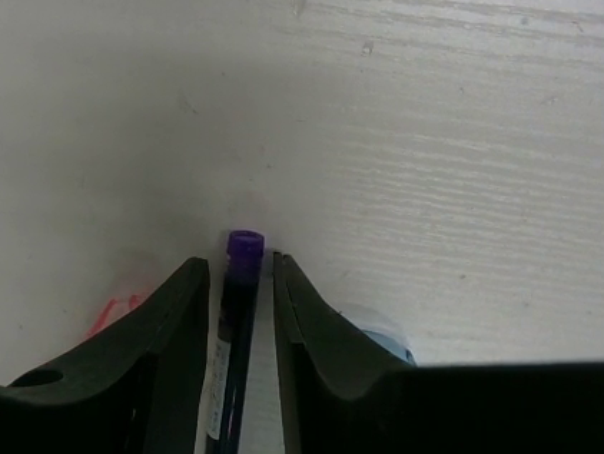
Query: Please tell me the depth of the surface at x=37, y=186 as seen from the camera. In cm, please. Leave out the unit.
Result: 14.7
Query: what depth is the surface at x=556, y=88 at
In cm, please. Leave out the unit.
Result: 14.0
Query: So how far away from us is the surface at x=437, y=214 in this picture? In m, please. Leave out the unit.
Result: 0.149
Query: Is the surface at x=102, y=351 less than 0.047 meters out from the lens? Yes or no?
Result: no
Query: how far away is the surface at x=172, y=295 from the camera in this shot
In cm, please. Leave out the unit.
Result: 11.3
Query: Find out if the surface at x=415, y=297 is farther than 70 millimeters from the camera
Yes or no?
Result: yes
